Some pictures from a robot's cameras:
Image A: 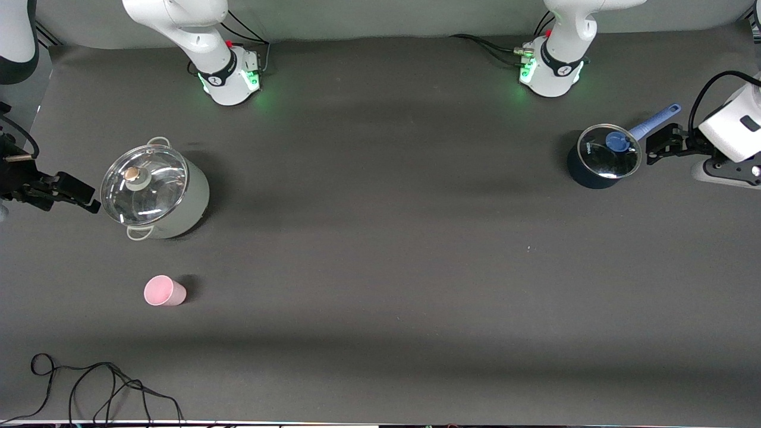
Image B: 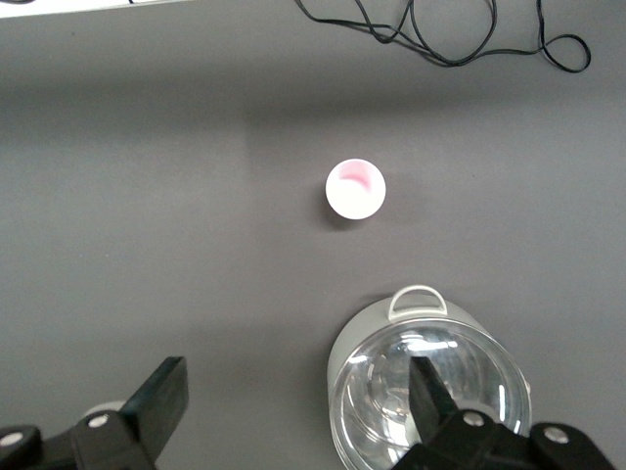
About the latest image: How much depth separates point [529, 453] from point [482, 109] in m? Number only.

0.462

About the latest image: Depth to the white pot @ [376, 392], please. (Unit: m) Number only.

0.559

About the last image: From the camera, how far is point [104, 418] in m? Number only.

0.109

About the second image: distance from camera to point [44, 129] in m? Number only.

0.585

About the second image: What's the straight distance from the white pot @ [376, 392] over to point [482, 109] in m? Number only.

0.448

